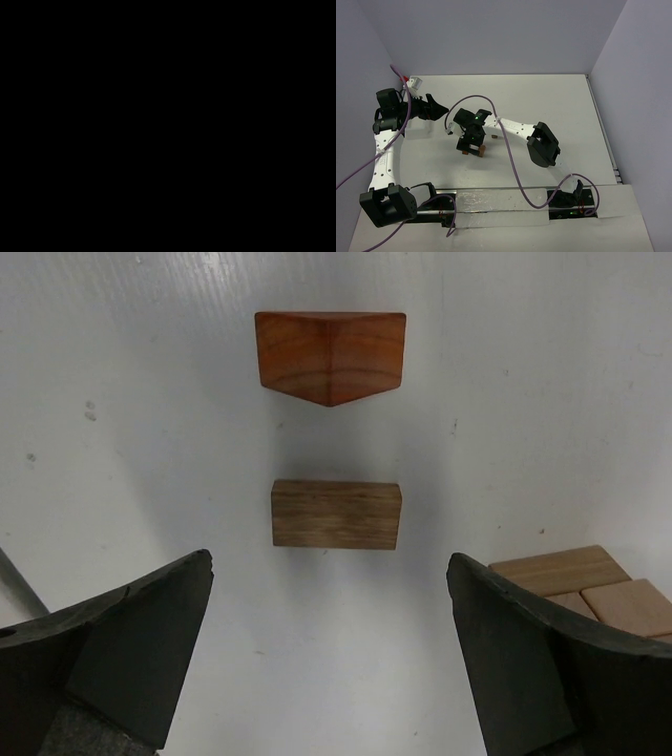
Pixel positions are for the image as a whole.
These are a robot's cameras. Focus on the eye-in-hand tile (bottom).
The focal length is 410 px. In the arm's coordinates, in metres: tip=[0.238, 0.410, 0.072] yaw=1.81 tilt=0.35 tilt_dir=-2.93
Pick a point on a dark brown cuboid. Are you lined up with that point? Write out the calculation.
Dark brown cuboid: at (336, 515)
Going straight down, the gripper lands at: (333, 495)
Error right in the image ≈ 0.002 m
Error up in the image ≈ -0.011 m
Image right, in the arm's axes = (cos(yaw), sin(yaw)) = (cos(1.81), sin(1.81)) = (-0.237, 0.972)
Image up, in the arm's axes = (-sin(yaw), cos(yaw)) = (-0.972, -0.237)
Move = error right · image right + error up · image up = 0.002 · (-0.237, 0.972) + (-0.011) · (-0.972, -0.237) = (0.010, 0.005) m
Target = tip + move = (0.238, 0.410) + (0.010, 0.005) = (0.248, 0.415) m
Length of the move = √(0.010² + 0.005²) = 0.011 m
Lined up (within 0.02 m)? 0.011 < 0.02, so yes
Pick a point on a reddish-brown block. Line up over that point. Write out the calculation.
Reddish-brown block: at (331, 357)
Going straight down, the gripper lands at: (333, 495)
Error right in the image ≈ 0.002 m
Error up in the image ≈ 0.062 m
Image right, in the arm's axes = (cos(yaw), sin(yaw)) = (cos(1.81), sin(1.81)) = (-0.237, 0.972)
Image up, in the arm's axes = (-sin(yaw), cos(yaw)) = (-0.972, -0.237)
Move = error right · image right + error up · image up = 0.002 · (-0.237, 0.972) + 0.062 · (-0.972, -0.237) = (-0.061, -0.013) m
Target = tip + move = (0.238, 0.410) + (-0.061, -0.013) = (0.177, 0.397) m
Length of the move = √((-0.061)² + (-0.013)²) = 0.062 m
Lined up already (within 0.02 m)? 0.062 ≥ 0.02, so no
